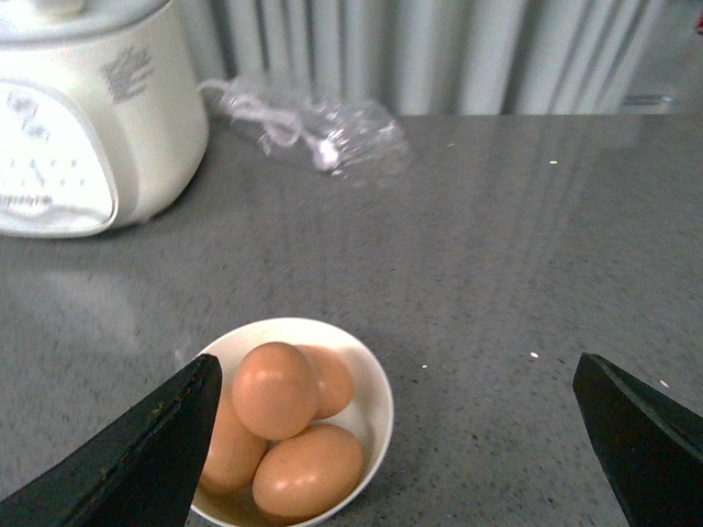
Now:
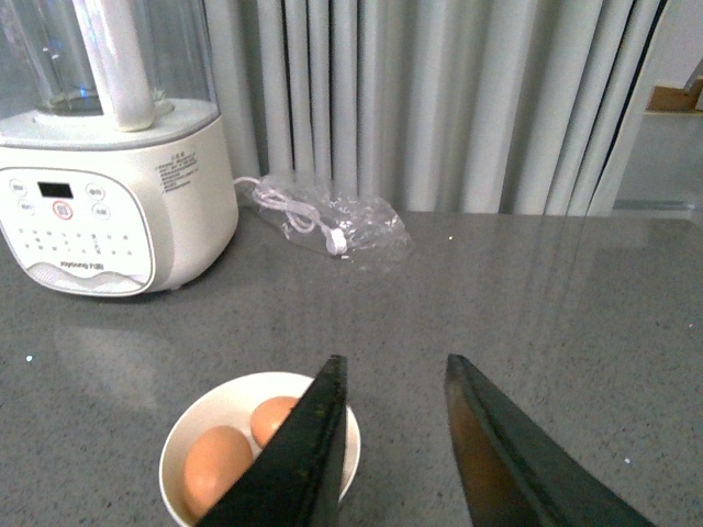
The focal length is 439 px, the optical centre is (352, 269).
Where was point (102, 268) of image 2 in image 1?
[51, 202]
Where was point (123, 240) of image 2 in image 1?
[72, 167]
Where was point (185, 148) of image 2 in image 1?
[132, 43]
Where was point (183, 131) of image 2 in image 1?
[127, 19]
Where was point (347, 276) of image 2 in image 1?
[342, 194]
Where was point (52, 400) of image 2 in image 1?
[17, 363]
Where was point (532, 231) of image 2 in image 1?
[538, 133]
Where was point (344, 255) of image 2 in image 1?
[335, 170]
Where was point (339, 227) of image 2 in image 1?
[328, 139]
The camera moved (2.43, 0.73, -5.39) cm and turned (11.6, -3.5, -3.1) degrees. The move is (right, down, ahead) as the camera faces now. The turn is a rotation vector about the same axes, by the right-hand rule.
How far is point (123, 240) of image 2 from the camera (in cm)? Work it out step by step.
Same point in image 1: (72, 167)
Lens distortion: small
Corrected for the turn = (72, 167) rotated by (-11.6, 3.5, 3.1) degrees = (119, 246)
Parallax in y = 246 − 240 = 6 px, too small to triangulate
Depth by eye ≈ 40.0 cm
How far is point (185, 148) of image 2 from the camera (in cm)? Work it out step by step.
Same point in image 1: (132, 43)
Lens distortion: small
Corrected for the turn = (132, 43) rotated by (-11.6, 3.5, 3.1) degrees = (189, 141)
Parallax in y = 141 − 148 = -7 px, too small to triangulate
Depth by eye ≈ 41.0 cm
